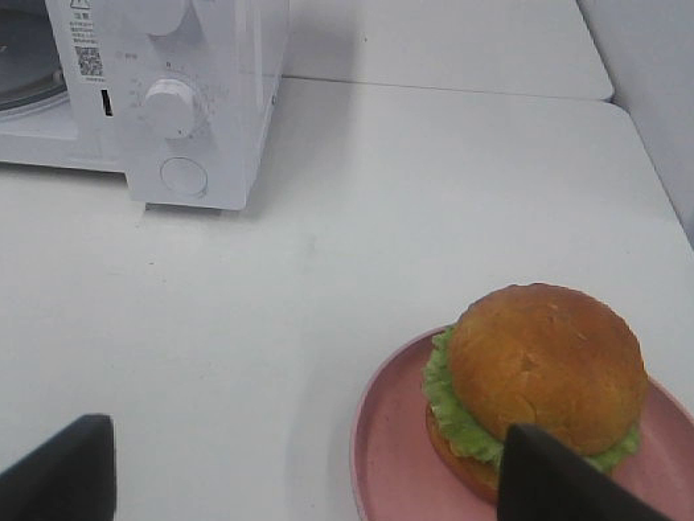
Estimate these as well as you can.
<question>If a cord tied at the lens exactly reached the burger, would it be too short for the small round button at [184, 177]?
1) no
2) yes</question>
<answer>2</answer>
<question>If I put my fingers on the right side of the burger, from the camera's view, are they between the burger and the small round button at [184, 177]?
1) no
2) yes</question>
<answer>1</answer>
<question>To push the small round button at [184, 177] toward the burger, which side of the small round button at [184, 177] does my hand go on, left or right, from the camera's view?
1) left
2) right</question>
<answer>1</answer>
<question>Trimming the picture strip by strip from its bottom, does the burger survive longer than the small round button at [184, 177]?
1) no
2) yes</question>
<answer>1</answer>
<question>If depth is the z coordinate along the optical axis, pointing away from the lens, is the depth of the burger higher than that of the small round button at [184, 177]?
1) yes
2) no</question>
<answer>2</answer>
